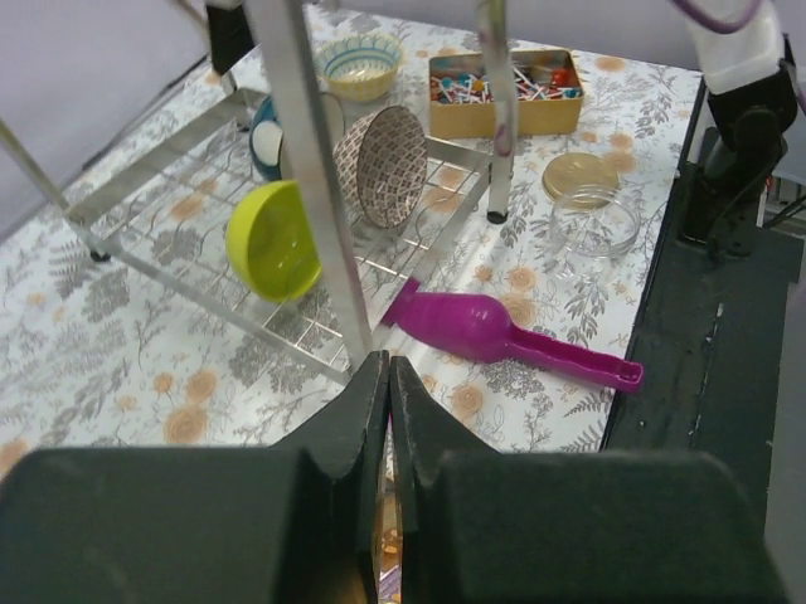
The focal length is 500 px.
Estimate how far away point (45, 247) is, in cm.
59.0
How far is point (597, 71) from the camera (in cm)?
70.3
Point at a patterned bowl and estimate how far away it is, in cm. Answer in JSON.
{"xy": [359, 63], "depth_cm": 71.8}
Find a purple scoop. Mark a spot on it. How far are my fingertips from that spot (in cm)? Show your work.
Where the fingertips would meet: at (388, 366), depth ≈ 14.9 cm
Purple scoop: at (469, 326), depth ≈ 43.5 cm
Forward = object depth - fingertip depth = 43.5 - 14.9 = 28.6 cm
Right of the fingertips ≈ 6.8 cm
Down from the fingertips ≈ 0.0 cm
Straight-line distance = √(forward² + right² + down²) = √(28.6² + 6.8² + 0.0²) = 29.4 cm
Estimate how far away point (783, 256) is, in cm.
49.8
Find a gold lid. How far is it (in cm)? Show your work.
Location: (572, 170)
Edges: (543, 180), (612, 167)
Span in the image = √((612 - 543)² + (180 - 167)²) = 70 px
Physical span ≈ 8.4 cm
Depth = focal length × physical span / span in the image = 500 × 8.4 / 70 = 60.0 cm
